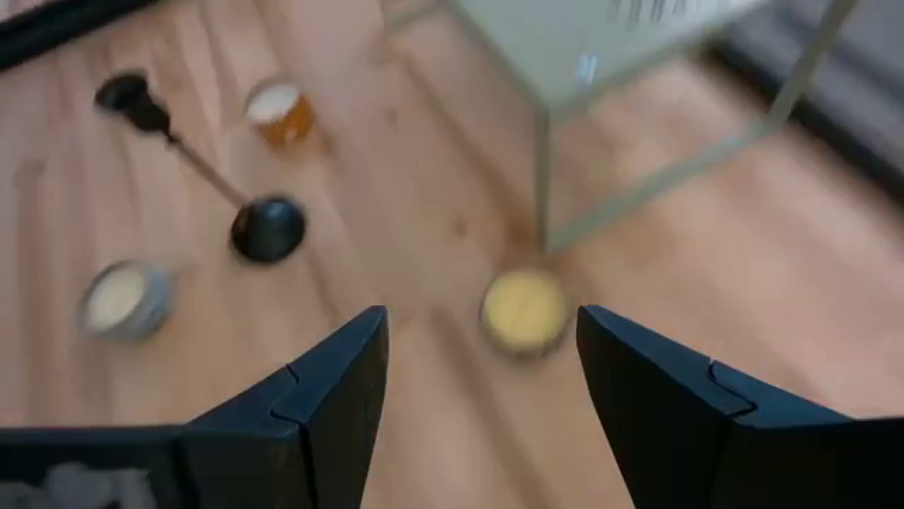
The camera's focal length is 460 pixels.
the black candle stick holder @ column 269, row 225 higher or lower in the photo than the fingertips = higher
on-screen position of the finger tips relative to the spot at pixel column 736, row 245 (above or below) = below
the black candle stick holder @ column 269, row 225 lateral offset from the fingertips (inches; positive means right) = -6
